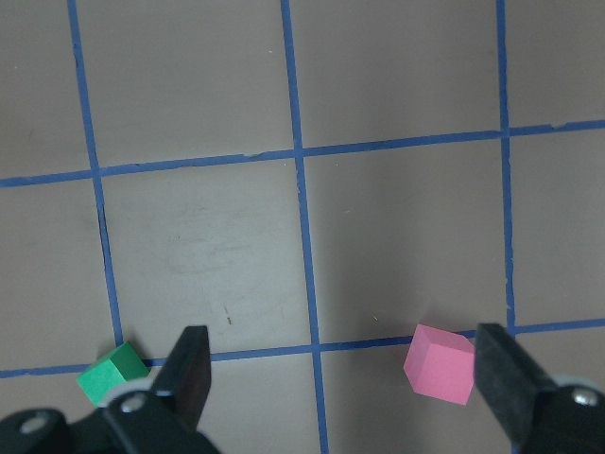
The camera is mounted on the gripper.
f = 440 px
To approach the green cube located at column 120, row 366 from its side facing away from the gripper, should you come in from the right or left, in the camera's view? Left.
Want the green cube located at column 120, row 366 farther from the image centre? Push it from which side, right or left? Right.
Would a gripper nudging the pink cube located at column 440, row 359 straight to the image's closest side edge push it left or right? Right.
